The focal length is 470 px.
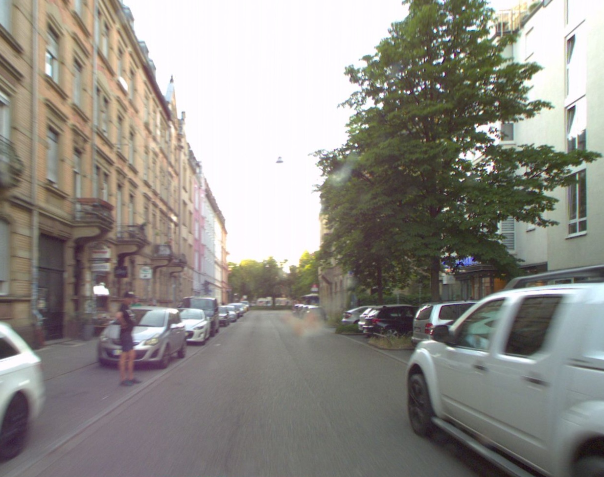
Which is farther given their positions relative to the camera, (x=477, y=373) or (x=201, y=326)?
(x=201, y=326)

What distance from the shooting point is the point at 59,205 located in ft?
51.4

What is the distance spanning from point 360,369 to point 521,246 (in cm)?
1775

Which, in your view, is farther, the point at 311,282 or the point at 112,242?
the point at 311,282

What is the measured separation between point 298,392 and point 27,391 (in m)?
4.90

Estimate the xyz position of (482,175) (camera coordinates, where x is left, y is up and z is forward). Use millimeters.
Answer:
(-5355, 1839, 17024)

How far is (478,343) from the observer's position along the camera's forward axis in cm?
495

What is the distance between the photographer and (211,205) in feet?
217

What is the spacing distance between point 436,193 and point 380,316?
518 cm

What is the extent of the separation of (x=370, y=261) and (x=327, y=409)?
2073cm

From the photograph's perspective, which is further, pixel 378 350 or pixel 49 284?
pixel 378 350

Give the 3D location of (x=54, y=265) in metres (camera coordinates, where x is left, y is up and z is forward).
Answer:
(8.68, -0.86, 15.27)

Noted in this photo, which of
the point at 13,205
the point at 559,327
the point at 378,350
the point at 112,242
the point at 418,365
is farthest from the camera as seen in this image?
the point at 112,242

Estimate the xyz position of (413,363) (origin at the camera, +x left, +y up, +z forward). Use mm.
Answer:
(-1307, -1534, 6179)

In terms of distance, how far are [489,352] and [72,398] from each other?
581cm

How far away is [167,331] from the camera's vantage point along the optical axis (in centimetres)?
1132

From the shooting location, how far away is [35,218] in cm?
1348

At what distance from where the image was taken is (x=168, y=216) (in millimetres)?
35236

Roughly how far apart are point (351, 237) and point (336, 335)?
4.79 metres

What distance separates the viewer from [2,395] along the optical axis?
3.80 metres

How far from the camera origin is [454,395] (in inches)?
198

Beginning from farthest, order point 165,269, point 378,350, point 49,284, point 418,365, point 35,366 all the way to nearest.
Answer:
point 165,269
point 378,350
point 49,284
point 418,365
point 35,366

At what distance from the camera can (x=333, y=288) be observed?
185ft
